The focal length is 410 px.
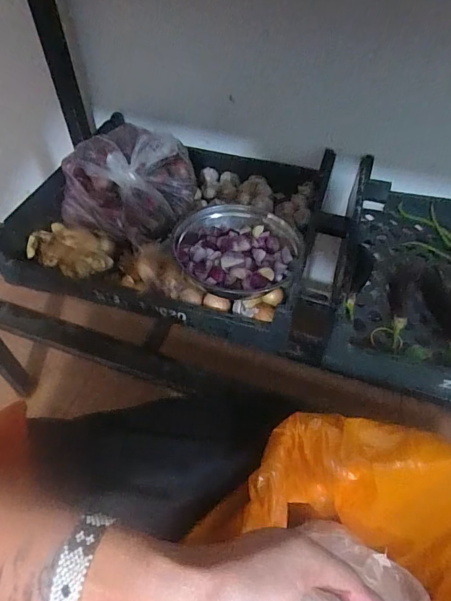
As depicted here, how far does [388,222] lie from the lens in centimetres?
93.8

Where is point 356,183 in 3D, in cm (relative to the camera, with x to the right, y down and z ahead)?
(30.7, -27.6, 96.8)

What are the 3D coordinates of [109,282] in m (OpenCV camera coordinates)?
(-0.204, -0.032, 0.726)

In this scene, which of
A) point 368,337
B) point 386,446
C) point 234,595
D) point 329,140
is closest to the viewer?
point 234,595

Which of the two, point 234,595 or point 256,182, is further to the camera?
point 256,182

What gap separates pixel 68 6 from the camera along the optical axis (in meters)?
0.81

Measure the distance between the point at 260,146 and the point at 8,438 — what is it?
85.8 centimetres

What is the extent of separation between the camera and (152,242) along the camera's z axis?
77.4cm

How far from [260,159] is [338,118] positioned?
0.21 metres

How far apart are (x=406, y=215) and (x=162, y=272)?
23.06 inches

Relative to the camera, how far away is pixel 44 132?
111.0 cm

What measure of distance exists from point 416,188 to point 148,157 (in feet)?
2.00

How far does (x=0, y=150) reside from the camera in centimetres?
122.4

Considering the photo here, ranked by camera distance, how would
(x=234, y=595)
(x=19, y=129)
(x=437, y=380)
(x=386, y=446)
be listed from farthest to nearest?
(x=19, y=129) → (x=437, y=380) → (x=386, y=446) → (x=234, y=595)

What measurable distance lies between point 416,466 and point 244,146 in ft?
2.72

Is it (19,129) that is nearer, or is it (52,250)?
(52,250)

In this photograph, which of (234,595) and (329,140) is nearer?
(234,595)

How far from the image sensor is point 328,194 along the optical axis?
1.00m

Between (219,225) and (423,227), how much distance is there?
0.49m

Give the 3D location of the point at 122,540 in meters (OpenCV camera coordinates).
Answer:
(-0.055, 0.128, 0.219)

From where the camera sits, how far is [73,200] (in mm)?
834

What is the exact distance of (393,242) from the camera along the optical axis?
0.91 metres

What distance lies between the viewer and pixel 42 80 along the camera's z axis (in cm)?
97.2
